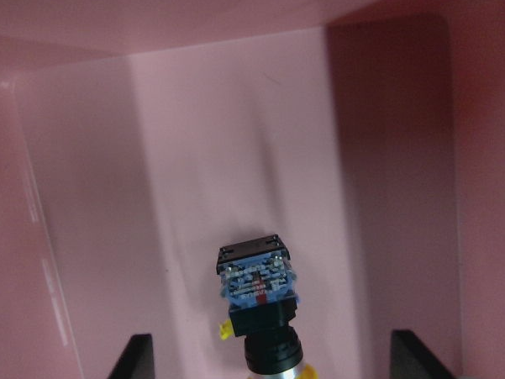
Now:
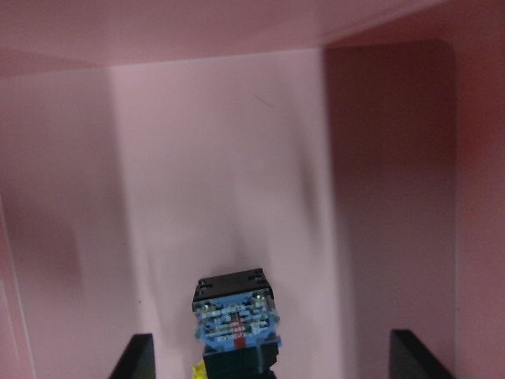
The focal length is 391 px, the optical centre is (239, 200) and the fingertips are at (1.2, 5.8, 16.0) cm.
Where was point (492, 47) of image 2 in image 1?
[484, 16]
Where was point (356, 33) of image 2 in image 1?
[355, 10]
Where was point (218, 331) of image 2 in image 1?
[242, 289]
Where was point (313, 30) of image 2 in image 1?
[315, 9]
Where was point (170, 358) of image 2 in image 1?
[197, 321]
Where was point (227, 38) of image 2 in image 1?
[237, 22]
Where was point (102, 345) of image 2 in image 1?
[135, 312]
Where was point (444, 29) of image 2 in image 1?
[436, 3]
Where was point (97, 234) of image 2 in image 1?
[124, 210]
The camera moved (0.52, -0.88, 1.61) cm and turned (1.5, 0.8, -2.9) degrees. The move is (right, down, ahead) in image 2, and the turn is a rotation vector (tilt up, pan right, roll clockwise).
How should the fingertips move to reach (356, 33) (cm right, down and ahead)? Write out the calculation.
In image 1: (355, 10)
Lens distortion: small
Corrected for the turn = (355, 10) rotated by (-1.5, -0.8, 2.9) degrees = (357, 29)
Disparity in y = 29 - 33 = -4 px, too small to triangulate
Depth ≈ 16.1 cm
Right of the camera = (x - centre x) × depth / focal length = (356 - 239) × 16.1 / 391 = 4.8 cm
Down from the camera = (y - centre y) × depth / focal length = (33 - 200) × 16.1 / 391 = -6.9 cm
Offset = (right, down, depth) - fingertips = (4.8, -6.9, 16.1) - (1.2, 5.8, 16.0) = (3.6, -12.7, 0.1) cm
Is that point where the fingertips would close? no
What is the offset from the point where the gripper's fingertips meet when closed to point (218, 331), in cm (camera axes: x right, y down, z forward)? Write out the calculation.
In image 1: (242, 289)
Lens distortion: small
Corrected for the turn = (242, 289) rotated by (-1.5, -0.8, 2.9) degrees = (232, 300)
Disparity in y = 300 - 331 = -31 px
Pixels from centre = 300 - 200 = 100 px
Depth = (focal length × move down - pixels from centre × move ahead) / disparity = (391 × (-0.88) - 100 × 1.61) / (-31) = (-344.08 - 161) / (-31) = -505.08 / (-31) = 16.3 cm
Right of the camera = (x - centre x) × depth / focal length = (218 - 239) × 16.3 / 391 = -0.9 cm
Down from the camera = (y - centre y) × depth / focal length = (331 - 200) × 16.3 / 391 = 5.5 cm
Offset = (right, down, depth) - fingertips = (-0.9, 5.5, 16.3) - (1.2, 5.8, 16.0) = (-2.1, -0.3, 0.3) cm
Is that point where the fingertips would close? maybe
